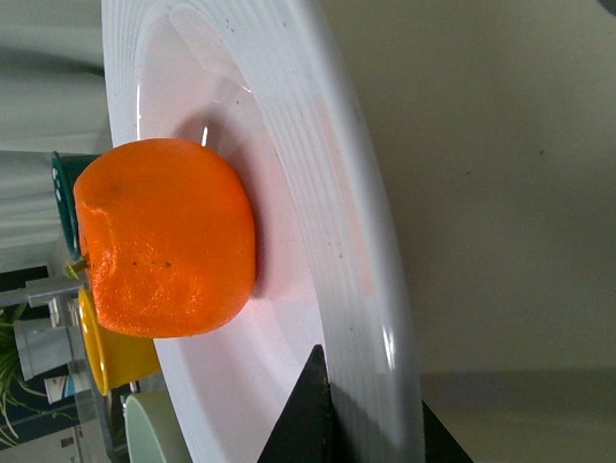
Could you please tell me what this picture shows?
It shows a bright orange, rounded object resting on a white dish, with several containers and a plant in the background.
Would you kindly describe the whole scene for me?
The view is turned on its side and shows a white dish with a ridged rim, holding an orange, rounded object with a dented side. Behind it are yellow, dark green and pale green containers, along with a leafy plant and some pale fabric. Part of a dark, pointed shape shows at the bottom edge, and a plain pale surface fills the right side.
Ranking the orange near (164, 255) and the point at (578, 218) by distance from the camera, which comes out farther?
The orange near (164, 255)
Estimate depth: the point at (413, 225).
11.4 centimetres
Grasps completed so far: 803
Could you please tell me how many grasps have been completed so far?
So far, 803 grasps have been completed.
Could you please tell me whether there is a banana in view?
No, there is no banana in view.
